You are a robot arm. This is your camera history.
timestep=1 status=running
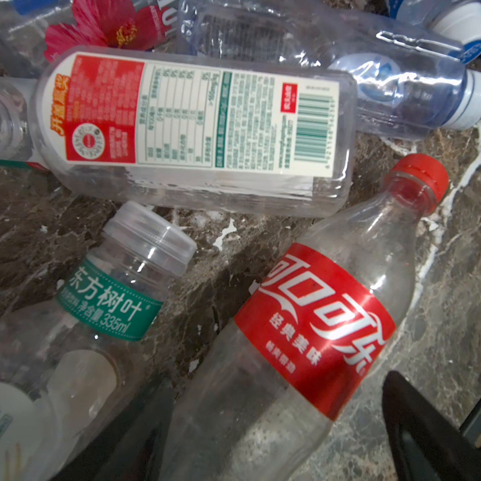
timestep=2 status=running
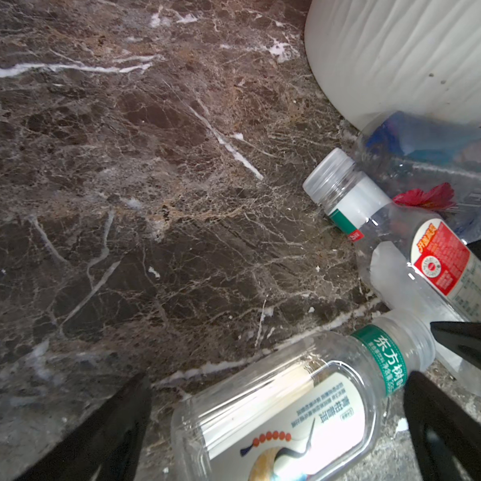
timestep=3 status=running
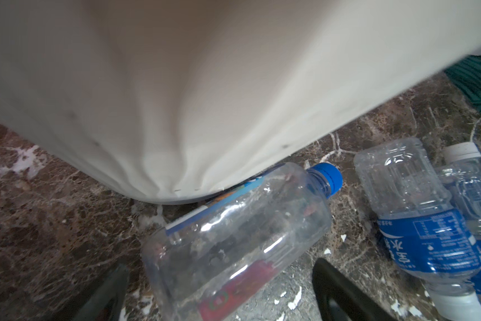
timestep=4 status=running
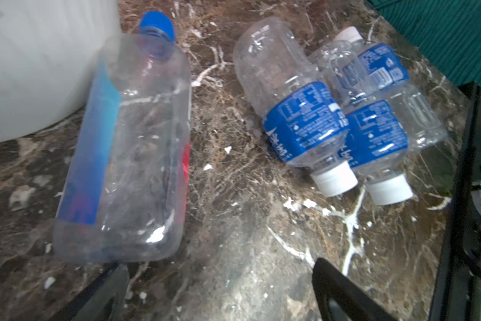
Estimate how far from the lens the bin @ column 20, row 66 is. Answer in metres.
~0.103 m
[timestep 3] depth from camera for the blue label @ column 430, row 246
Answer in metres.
~0.170 m
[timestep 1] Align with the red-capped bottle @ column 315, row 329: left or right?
right
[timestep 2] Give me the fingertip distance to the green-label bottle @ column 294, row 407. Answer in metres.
~0.046 m
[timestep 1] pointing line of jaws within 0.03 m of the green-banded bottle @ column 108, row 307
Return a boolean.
false
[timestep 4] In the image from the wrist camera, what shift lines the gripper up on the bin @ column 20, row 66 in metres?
0.108 m left, 0.085 m up
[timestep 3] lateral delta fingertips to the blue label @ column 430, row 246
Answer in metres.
0.194 m right
